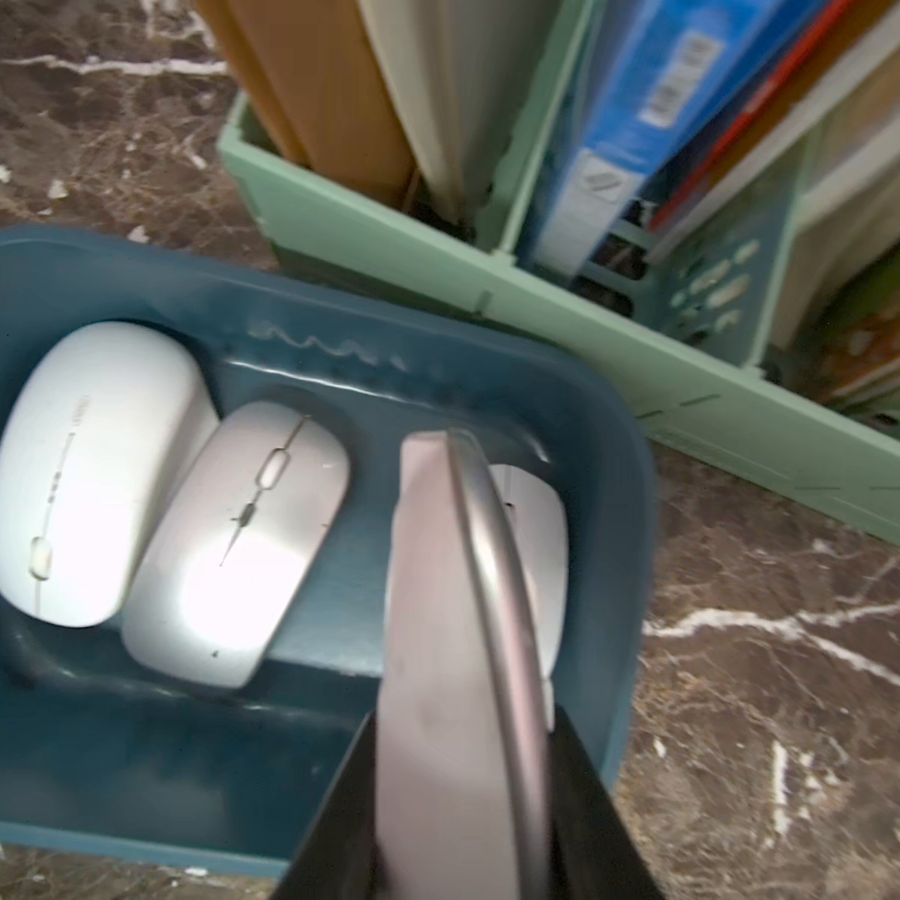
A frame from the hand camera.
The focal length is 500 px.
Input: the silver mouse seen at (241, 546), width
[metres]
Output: That'd be about 0.057 metres.
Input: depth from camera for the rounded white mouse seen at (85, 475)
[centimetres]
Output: It's about 18.1 centimetres away.
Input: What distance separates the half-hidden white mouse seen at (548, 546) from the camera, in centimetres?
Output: It's about 20.2 centimetres away.
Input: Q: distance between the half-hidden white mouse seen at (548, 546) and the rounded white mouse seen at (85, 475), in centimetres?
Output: They're about 17.4 centimetres apart.
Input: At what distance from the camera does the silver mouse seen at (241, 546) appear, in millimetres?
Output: I'd say 191 millimetres.
